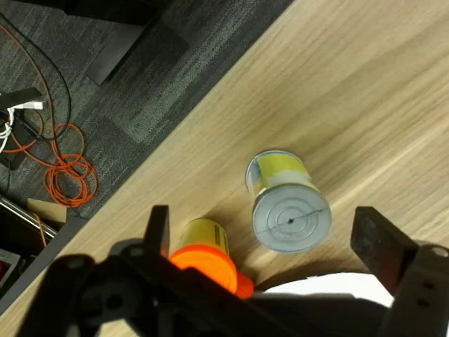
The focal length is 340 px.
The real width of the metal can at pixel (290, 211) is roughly 3.9 cm.
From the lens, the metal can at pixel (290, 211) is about 19.6 cm away.
